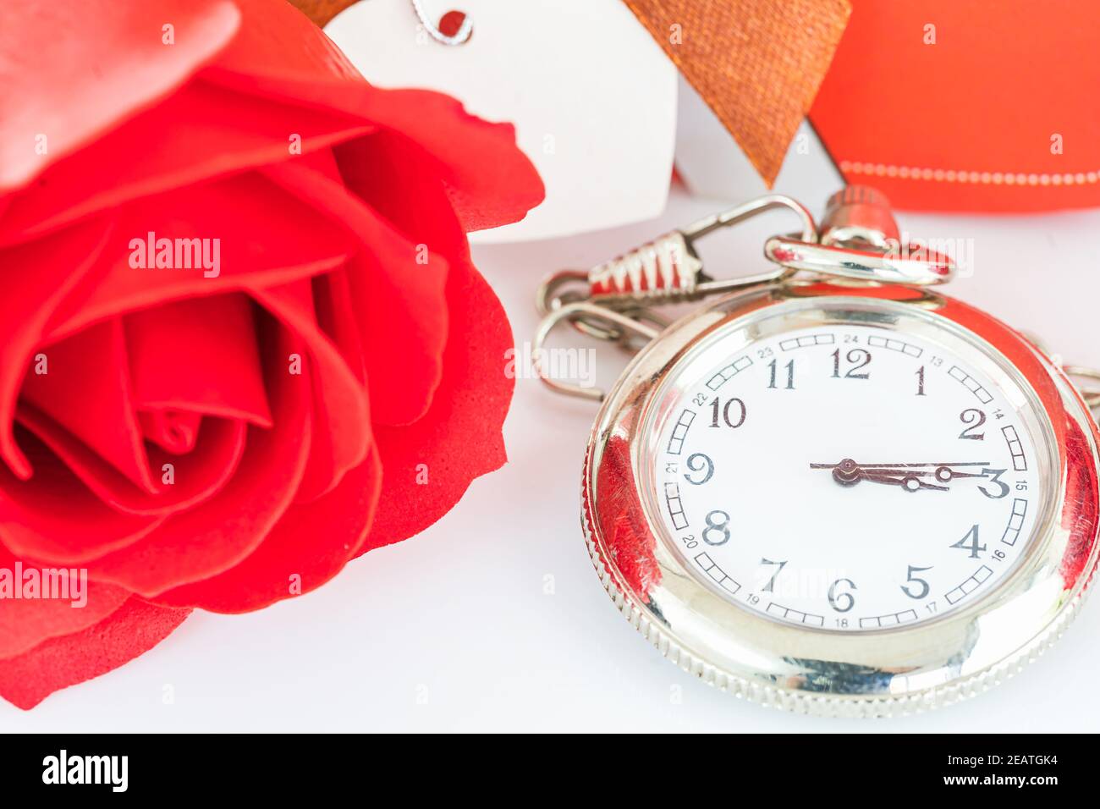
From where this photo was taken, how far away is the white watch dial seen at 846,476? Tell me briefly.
Depth: 154 millimeters.
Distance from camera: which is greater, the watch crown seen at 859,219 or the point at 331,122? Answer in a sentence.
I think the watch crown seen at 859,219.
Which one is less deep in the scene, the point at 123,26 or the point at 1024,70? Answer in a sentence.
The point at 123,26 is the nearer one.
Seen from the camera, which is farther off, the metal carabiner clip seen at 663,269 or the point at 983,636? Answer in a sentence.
That's the metal carabiner clip seen at 663,269.
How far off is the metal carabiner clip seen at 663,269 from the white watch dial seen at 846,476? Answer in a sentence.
I'd say 32 millimeters.
